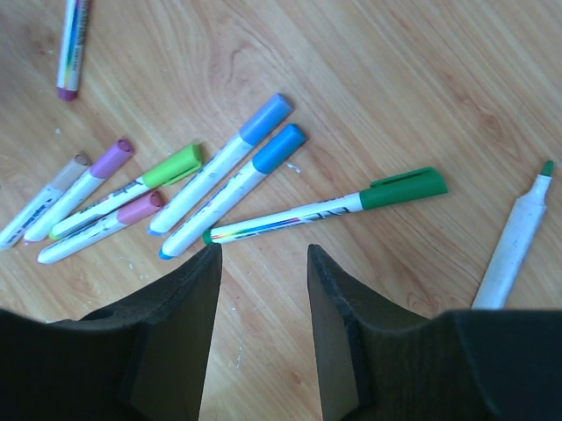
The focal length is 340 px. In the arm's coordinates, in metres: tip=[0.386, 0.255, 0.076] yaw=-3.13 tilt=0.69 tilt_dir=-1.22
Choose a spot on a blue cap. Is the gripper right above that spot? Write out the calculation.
Blue cap: pixel (277, 107)
Where the gripper would land: (289, 224)
Gap right in the picture ≈ -0.006 m
Gap up in the picture ≈ 0.064 m
Picture right, in the arm's axes = (cos(yaw), sin(yaw)) = (cos(-3.13), sin(-3.13)) = (-1.000, -0.012)
Picture up, in the arm's axes = (-sin(yaw), cos(yaw)) = (0.012, -1.000)
Move = gap right × picture right + gap up × picture up = -0.006 × (-1.000, -0.012) + 0.064 × (0.012, -1.000) = (0.007, -0.064) m
New position = tip + move = (0.386, 0.255) + (0.007, -0.064) = (0.393, 0.191) m
Distance to move = √(0.007² + (-0.064)²) = 0.064 m
Lined up (within 0.02 m)? 0.064 ≥ 0.02, so no
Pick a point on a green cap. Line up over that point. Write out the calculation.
Green cap: pixel (422, 183)
Where the gripper would land: (289, 224)
Gap right in the picture ≈ 0.067 m
Gap up in the picture ≈ 0.027 m
Picture right, in the arm's axes = (cos(yaw), sin(yaw)) = (cos(-3.13), sin(-3.13)) = (-1.000, -0.012)
Picture up, in the arm's axes = (-sin(yaw), cos(yaw)) = (0.012, -1.000)
Move = gap right × picture right + gap up × picture up = 0.067 × (-1.000, -0.012) + 0.027 × (0.012, -1.000) = (-0.067, -0.028) m
New position = tip + move = (0.386, 0.255) + (-0.067, -0.028) = (0.319, 0.227) m
Distance to move = √((-0.067)² + (-0.028)²) = 0.073 m
Lined up already (within 0.02 m)? 0.073 ≥ 0.02, so no
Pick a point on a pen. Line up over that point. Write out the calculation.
Pen: pixel (279, 148)
Where the gripper would land: (289, 224)
Gap right in the picture ≈ -0.006 m
Gap up in the picture ≈ 0.043 m
Picture right, in the arm's axes = (cos(yaw), sin(yaw)) = (cos(-3.13), sin(-3.13)) = (-1.000, -0.012)
Picture up, in the arm's axes = (-sin(yaw), cos(yaw)) = (0.012, -1.000)
Move = gap right × picture right + gap up × picture up = -0.006 × (-1.000, -0.012) + 0.043 × (0.012, -1.000) = (0.007, -0.043) m
New position = tip + move = (0.386, 0.255) + (0.007, -0.043) = (0.393, 0.212) m
Distance to move = √(0.007² + (-0.043)²) = 0.044 m
Lined up already (within 0.02 m)? 0.044 ≥ 0.02, so no
